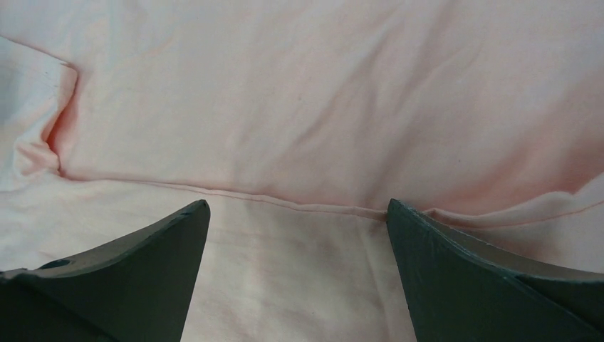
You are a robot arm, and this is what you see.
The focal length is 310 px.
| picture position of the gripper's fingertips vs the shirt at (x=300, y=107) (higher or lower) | Lower. |
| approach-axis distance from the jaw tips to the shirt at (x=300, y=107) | 56 millimeters. |
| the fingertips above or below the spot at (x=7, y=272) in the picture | Above. |
